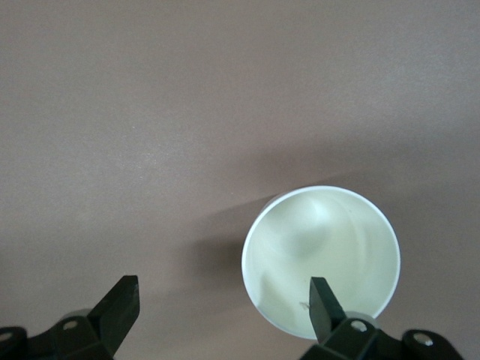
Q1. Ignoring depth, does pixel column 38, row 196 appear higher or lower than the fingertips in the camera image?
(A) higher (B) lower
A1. A

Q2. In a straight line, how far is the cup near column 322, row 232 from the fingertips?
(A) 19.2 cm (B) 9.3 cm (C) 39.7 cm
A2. B

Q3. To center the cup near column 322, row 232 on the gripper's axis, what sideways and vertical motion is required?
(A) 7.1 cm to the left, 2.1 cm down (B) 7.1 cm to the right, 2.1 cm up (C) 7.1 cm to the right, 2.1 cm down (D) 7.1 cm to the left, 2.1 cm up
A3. B

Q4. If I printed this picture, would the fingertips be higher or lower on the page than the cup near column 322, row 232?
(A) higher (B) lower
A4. B

